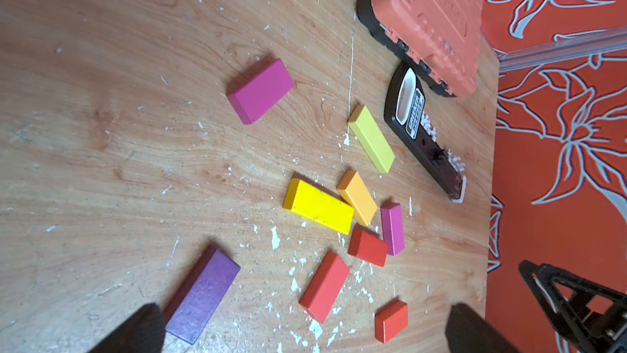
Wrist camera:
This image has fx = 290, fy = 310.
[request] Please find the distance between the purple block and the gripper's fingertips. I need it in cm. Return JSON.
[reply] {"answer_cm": 14.9}
